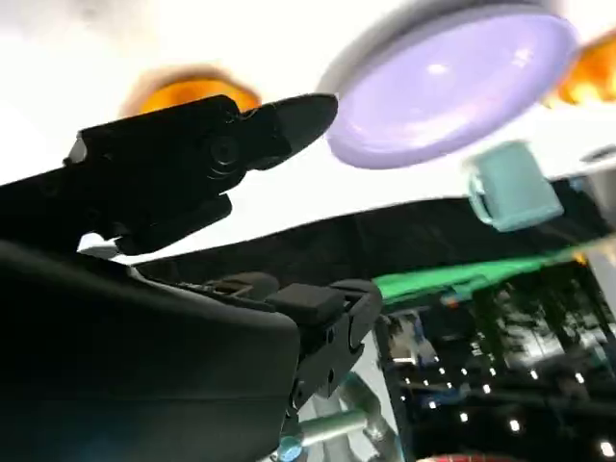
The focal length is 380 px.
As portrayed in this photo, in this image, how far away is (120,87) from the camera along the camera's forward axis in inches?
9.38

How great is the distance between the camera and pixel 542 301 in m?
4.11

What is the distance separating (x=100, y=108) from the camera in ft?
0.82

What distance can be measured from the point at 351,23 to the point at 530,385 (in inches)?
198.74

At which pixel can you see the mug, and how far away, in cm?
(510, 188), 46.4 cm

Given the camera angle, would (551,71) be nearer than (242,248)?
Yes

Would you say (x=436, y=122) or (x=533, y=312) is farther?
(x=533, y=312)

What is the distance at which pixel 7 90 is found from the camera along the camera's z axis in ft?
0.74

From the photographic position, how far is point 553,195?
17.90 inches

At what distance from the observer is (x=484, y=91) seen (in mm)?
331

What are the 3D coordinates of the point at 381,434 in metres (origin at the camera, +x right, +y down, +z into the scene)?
(0.240, 0.657, 1.229)

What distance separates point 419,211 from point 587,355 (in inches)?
173.30

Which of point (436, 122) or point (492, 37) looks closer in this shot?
point (492, 37)

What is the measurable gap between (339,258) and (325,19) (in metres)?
0.69

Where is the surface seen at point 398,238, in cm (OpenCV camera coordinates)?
(22.1, 0.9, 92.4)

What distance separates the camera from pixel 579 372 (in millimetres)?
4104

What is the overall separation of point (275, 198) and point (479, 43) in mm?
271

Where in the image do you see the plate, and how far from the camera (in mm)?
(452, 87), 315 mm

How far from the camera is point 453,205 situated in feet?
3.20
